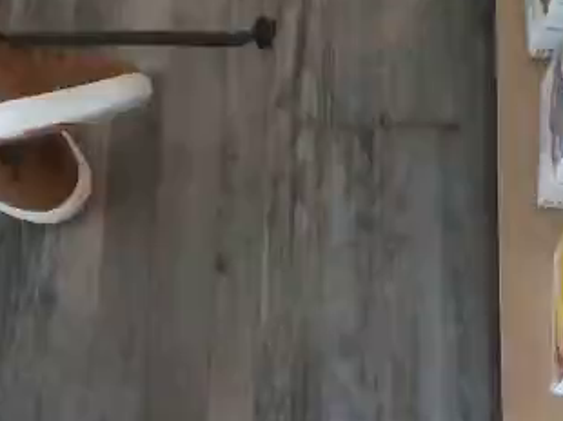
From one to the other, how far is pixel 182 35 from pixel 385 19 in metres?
0.22

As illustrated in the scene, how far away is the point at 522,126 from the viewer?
1.04 metres

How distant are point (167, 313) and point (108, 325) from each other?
0.06 metres

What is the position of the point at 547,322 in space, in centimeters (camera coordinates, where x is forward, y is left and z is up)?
(97.8, -23.6, -9.9)

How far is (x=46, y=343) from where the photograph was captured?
3.542ft

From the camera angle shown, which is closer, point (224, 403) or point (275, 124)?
point (224, 403)

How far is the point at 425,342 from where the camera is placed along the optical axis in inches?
41.43

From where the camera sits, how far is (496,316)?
99.6cm

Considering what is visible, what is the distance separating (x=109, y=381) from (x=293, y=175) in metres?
0.28

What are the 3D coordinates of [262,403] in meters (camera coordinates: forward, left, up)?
(1.043, 0.018, -0.186)

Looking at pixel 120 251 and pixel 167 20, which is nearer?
pixel 120 251

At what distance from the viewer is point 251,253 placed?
109.8 cm

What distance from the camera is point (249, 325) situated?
1.07 meters

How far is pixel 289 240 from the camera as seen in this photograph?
1.10 m

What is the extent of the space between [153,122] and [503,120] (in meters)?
0.36

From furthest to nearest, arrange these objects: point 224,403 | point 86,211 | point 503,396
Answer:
point 86,211, point 224,403, point 503,396

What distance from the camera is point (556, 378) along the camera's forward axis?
0.94 meters

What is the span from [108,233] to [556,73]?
1.516ft

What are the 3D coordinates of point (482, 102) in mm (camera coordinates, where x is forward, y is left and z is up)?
(1137, -205, 110)

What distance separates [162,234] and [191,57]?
0.666 ft

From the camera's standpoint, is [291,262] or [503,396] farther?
[291,262]

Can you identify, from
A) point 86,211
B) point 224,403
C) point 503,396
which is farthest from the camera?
point 86,211

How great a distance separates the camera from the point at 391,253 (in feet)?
3.56
